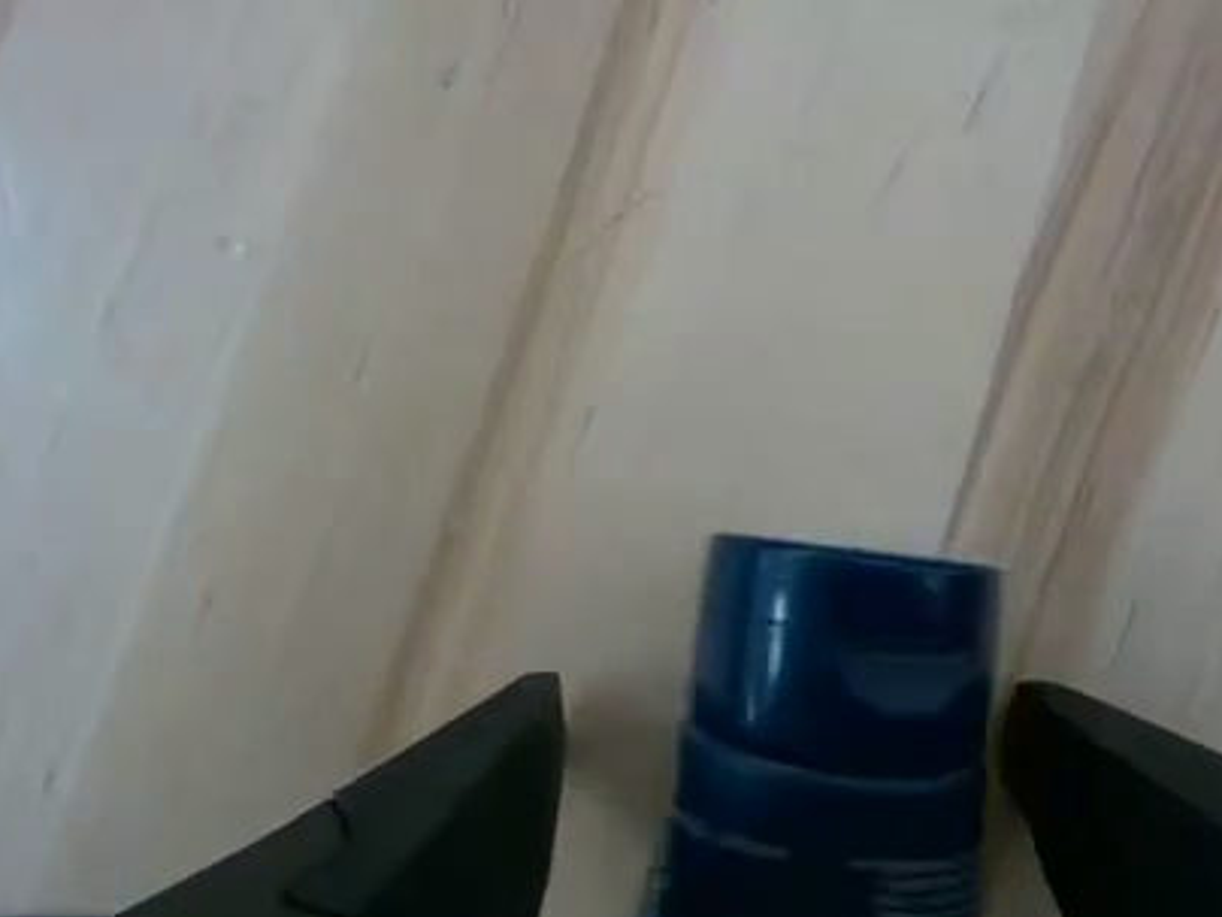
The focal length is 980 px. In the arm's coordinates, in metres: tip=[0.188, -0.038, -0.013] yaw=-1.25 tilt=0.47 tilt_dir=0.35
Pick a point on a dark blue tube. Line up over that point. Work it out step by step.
Dark blue tube: at (833, 788)
Spot straight below the gripper: (794, 718)
Error right in the image ~ 0.002 m
Error up in the image ~ -0.006 m
Image right, in the arm's axes = (cos(yaw), sin(yaw)) = (cos(-1.25), sin(-1.25)) = (0.315, -0.949)
Image up, in the arm's axes = (-sin(yaw), cos(yaw)) = (0.949, 0.315)
Move = error right * image right + error up * image up = 0.002 * (0.315, -0.949) + (-0.006) * (0.949, 0.315) = (-0.005, -0.004) m
Goal = tip + move = (0.188, -0.038) + (-0.005, -0.004) = (0.183, -0.042) m
Length of the move = sqrt((-0.005)**2 + (-0.004)**2) = 0.006 m
Lined up to begin with (within 0.02 m)? 0.006 < 0.02, so yes
